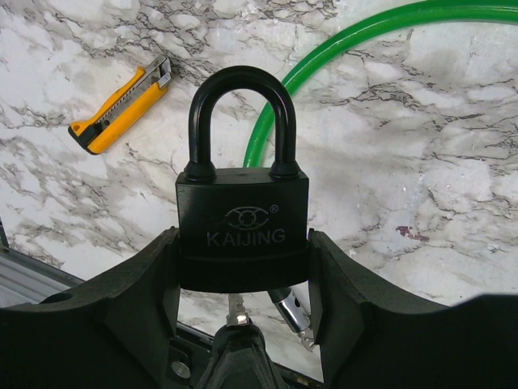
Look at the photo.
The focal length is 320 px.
Which of the black padlock at pixel (244, 216) or the glossy green hose at pixel (401, 18) sits with a smaller gap to the image's lower border?
the black padlock
In the OpenGL convention, where the camera looks down the negative z axis, which object has the more negative z value, the yellow-and-black utility knife at pixel (95, 134) or the glossy green hose at pixel (401, 18)?
the yellow-and-black utility knife
Rebuilding this photo as paper cutout layers, should the yellow-and-black utility knife at pixel (95, 134) be placed behind the glossy green hose at pixel (401, 18)?
yes
Bucketing x into two bins where bin 0 is the left half, which does the glossy green hose at pixel (401, 18) fall in, column 0 or column 1?
column 1
Would rotating the camera to the left push the glossy green hose at pixel (401, 18) further from the centre of view?
yes
A tool is carried from the black padlock at pixel (244, 216) straight over to the yellow-and-black utility knife at pixel (95, 134). Does it head right or left in the picture?
left
